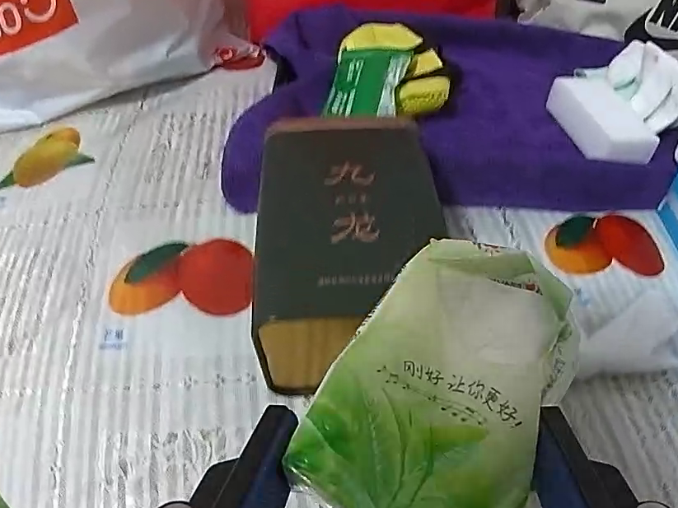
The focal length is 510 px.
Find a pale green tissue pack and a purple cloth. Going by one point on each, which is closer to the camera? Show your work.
Pale green tissue pack: pixel (413, 438), depth: about 10.6 cm
Purple cloth: pixel (478, 130), depth: about 34.6 cm
Comparison: 10.6 < 34.6
Closer to the camera: pale green tissue pack
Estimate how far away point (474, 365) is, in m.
0.115
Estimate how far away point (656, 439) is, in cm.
22.1
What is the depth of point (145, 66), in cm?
32.2
